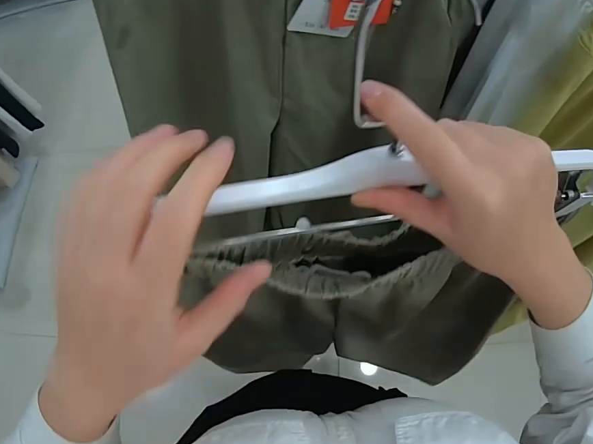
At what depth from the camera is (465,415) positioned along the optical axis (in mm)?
248

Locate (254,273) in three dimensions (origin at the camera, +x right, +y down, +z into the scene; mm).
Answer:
(-19, 24, 193)

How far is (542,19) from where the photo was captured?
0.307m

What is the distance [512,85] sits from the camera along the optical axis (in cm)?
37.8

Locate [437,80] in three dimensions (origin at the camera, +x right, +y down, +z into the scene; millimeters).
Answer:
(160, -162, 439)

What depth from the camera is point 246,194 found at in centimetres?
20.8

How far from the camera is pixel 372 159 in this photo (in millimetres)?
202

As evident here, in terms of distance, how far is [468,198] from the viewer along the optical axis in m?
0.175

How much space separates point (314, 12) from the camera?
1.122 ft

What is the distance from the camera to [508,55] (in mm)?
373

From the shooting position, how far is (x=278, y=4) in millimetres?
340

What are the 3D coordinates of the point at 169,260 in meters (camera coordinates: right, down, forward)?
(-0.049, 0.014, 0.157)
